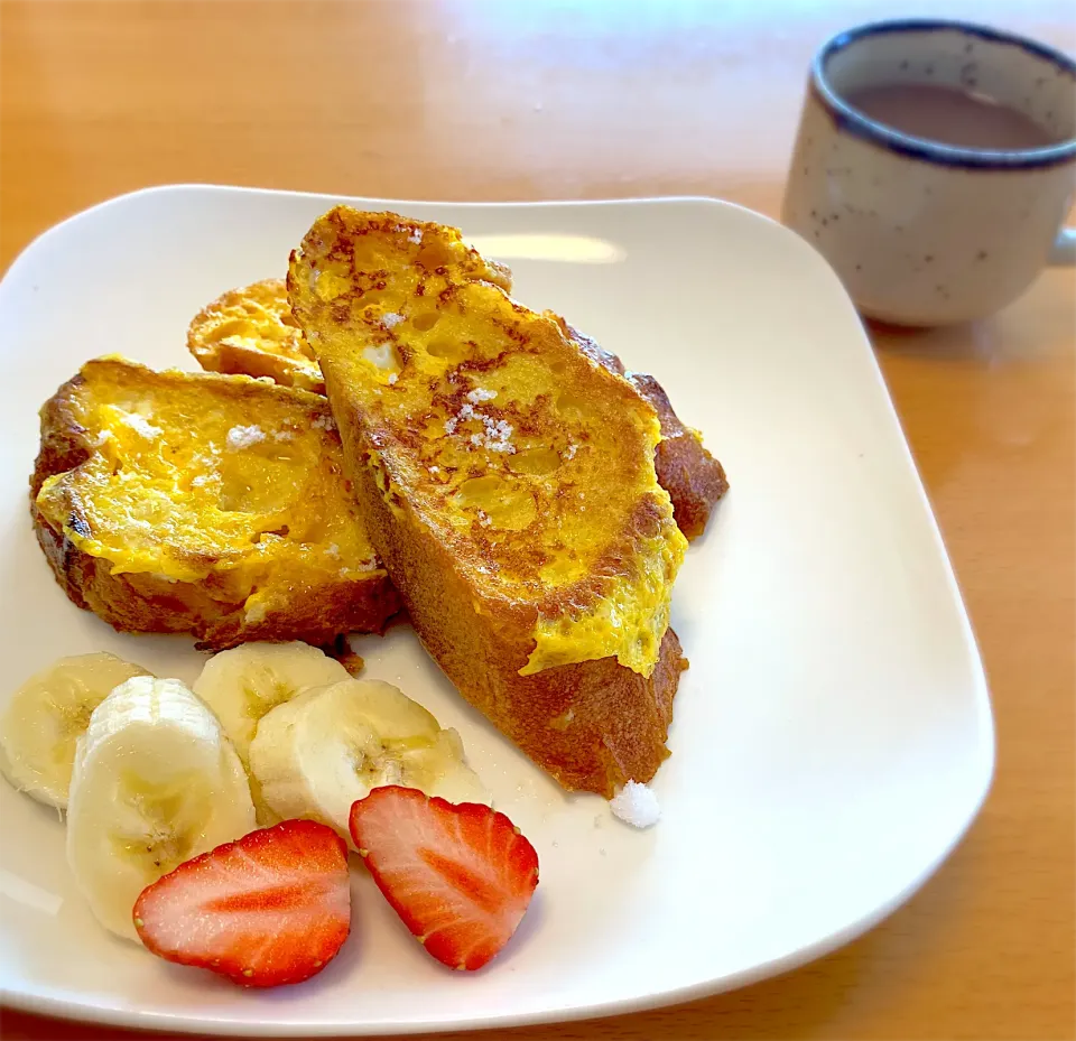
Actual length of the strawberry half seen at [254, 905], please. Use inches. 1.3 in
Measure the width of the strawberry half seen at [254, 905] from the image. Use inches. 0.9 in
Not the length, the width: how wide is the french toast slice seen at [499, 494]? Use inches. 2.2 in
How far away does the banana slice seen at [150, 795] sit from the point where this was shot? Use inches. 9.9 in
